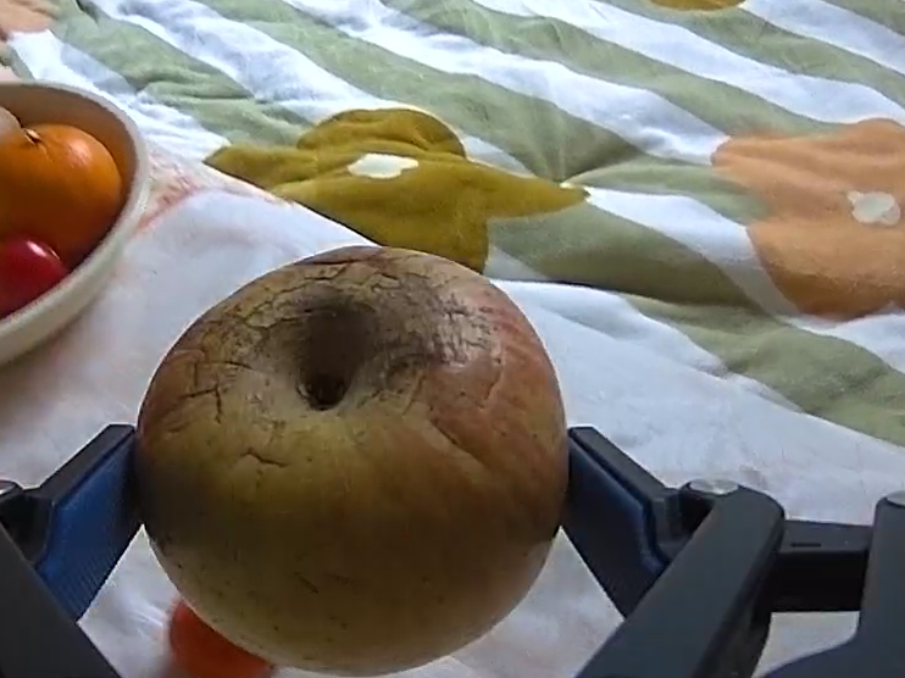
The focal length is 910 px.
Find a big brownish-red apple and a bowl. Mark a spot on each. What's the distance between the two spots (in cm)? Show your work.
Big brownish-red apple: at (349, 442), depth ≈ 11.0 cm
Bowl: at (11, 337), depth ≈ 31.0 cm
Difference across the image ≈ 12.0 cm
Depth difference = 31.0 - 11.0 = 20.0 cm
Straight-line distance = √(difference across the image² + depth difference²) = √(12.0² + 20.0²) = 23.3 cm
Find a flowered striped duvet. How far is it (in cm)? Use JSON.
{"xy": [884, 205], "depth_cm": 66.2}
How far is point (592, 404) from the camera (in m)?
0.32
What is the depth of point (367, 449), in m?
0.11
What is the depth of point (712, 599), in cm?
7.0
